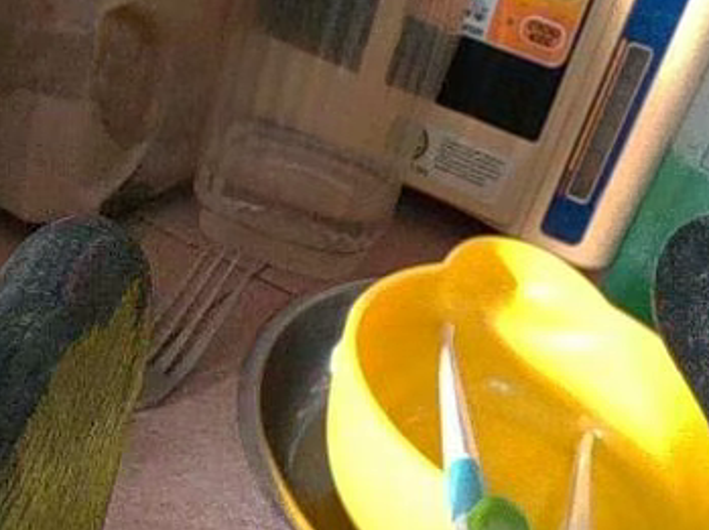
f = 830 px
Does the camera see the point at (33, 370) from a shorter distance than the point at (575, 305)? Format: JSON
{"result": true}

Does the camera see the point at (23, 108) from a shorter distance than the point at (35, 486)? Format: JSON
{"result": false}

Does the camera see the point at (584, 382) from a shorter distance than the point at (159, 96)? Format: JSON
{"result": true}

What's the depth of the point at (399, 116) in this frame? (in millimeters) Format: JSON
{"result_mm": 327}

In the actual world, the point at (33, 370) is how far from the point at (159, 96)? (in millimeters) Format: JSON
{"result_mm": 229}

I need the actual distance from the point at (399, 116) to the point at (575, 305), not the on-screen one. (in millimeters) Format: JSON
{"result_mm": 113}

